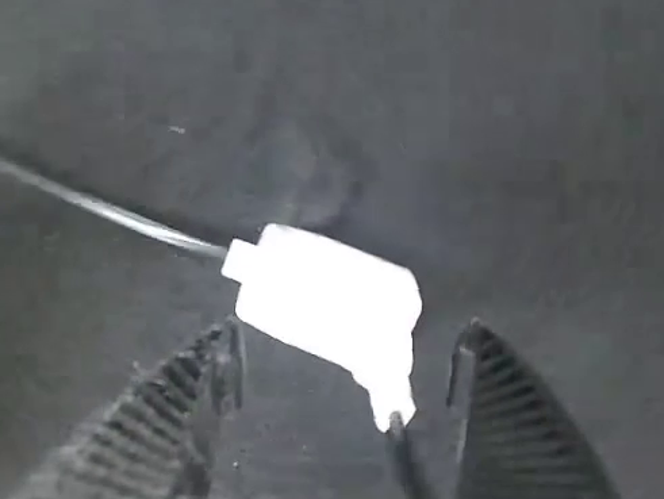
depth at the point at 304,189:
0.183 m
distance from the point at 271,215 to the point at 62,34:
0.076 m
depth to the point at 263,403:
0.209 m
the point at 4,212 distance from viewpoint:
0.182 m
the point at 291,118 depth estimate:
0.176 m
